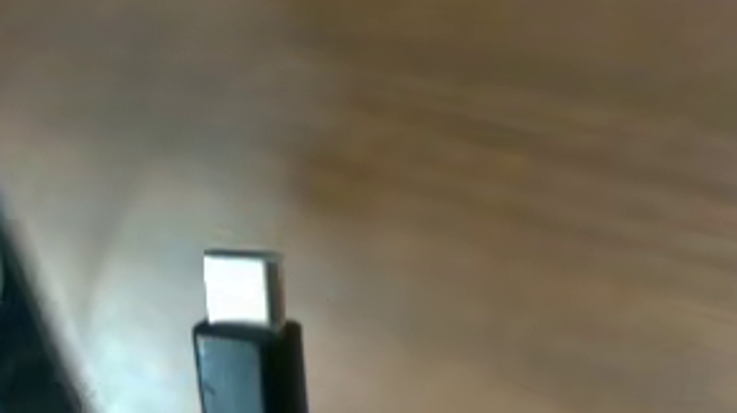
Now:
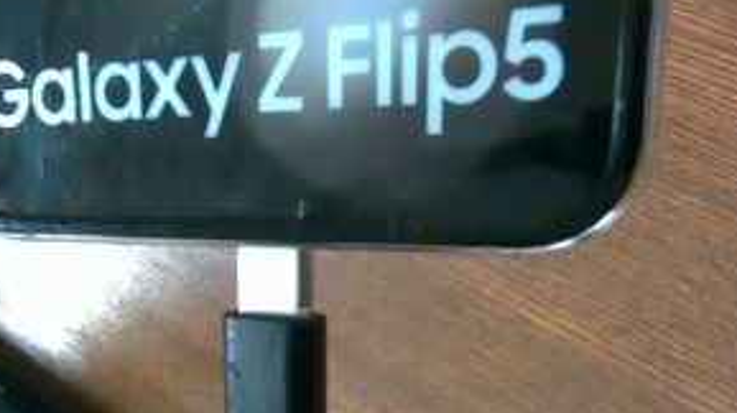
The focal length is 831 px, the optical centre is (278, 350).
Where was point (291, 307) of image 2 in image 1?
moved
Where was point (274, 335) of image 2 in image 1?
moved
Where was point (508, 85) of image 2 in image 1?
out of view
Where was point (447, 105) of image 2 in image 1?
out of view
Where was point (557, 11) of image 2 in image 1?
out of view
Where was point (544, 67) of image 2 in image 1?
out of view
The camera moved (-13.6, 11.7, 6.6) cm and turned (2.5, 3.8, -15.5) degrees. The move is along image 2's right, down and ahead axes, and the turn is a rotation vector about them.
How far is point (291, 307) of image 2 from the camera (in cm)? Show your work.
Match in image 1: it moved, so can't triangulate
Depth by eye ≈ 8.2 cm
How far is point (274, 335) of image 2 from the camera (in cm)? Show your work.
Match in image 1: it moved, so can't triangulate
Depth by eye ≈ 8.2 cm
